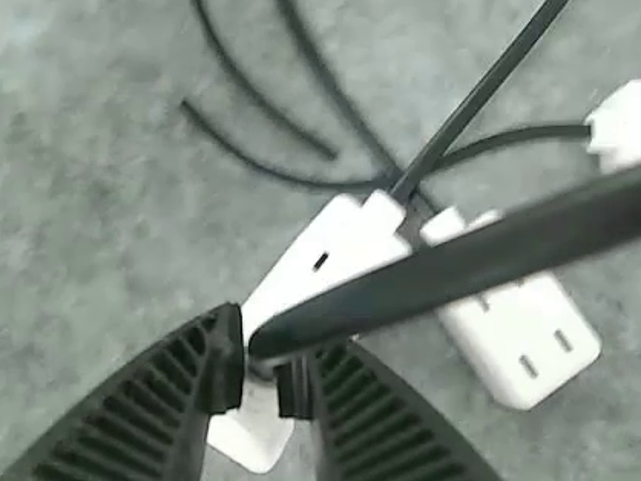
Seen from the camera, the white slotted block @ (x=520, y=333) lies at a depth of 0.190 meters.
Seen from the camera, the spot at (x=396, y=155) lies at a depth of 0.212 meters.
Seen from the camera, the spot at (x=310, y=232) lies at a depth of 0.187 meters.
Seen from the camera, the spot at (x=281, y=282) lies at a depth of 0.184 meters.
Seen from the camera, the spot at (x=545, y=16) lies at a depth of 0.220 meters.
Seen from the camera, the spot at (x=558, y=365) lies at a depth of 0.190 meters.
